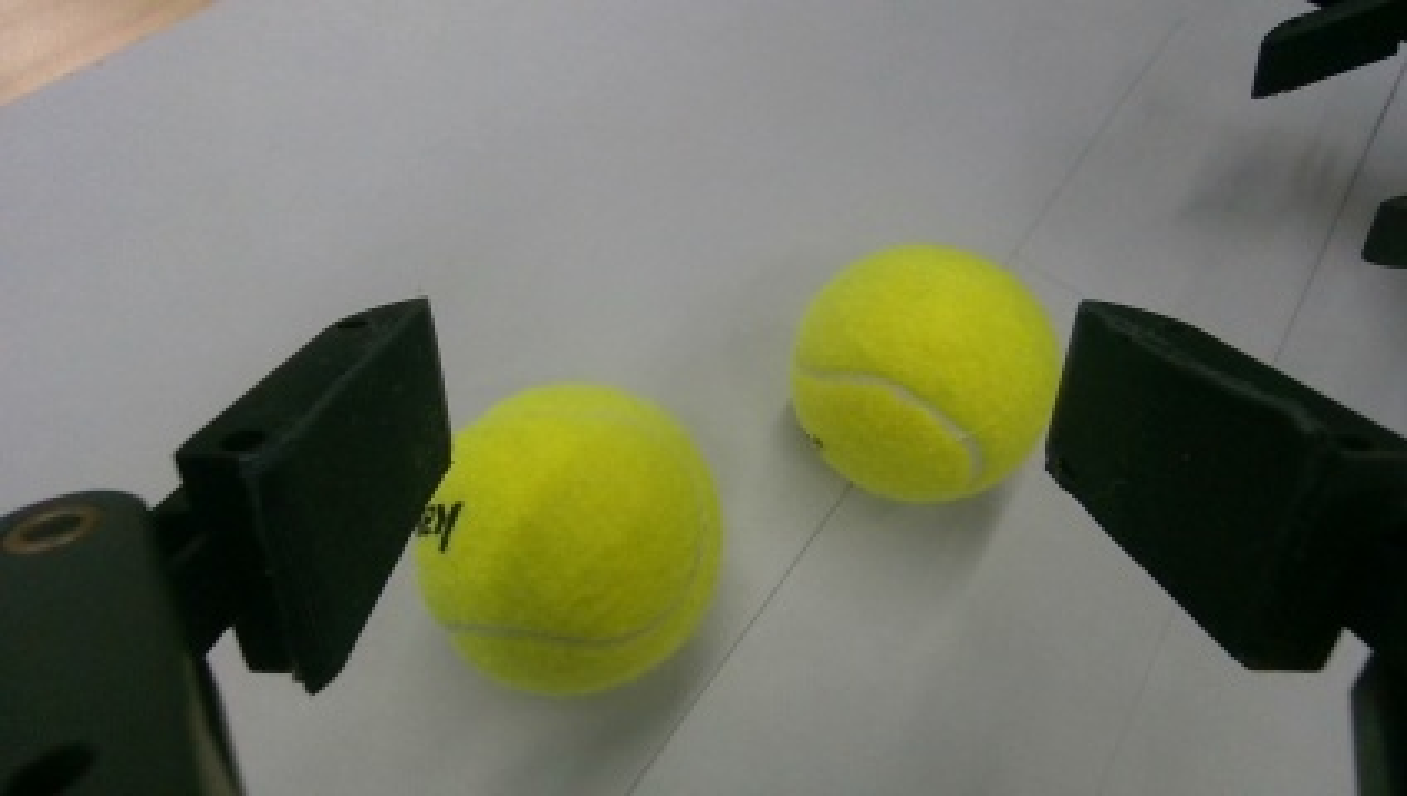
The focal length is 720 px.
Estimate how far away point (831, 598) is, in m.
0.192
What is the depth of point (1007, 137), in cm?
28.7
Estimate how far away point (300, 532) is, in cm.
6.7
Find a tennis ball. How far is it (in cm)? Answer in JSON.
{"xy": [924, 363], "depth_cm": 15.9}
